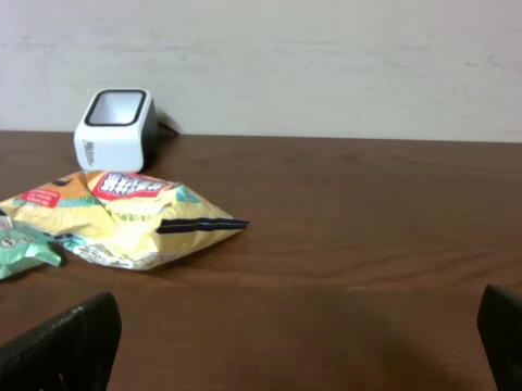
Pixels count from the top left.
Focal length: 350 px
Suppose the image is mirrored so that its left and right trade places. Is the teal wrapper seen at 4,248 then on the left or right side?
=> right
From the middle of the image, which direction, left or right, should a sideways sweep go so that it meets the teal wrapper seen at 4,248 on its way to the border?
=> left
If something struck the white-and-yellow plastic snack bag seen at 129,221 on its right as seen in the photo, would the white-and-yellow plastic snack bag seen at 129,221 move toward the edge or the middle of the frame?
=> the edge
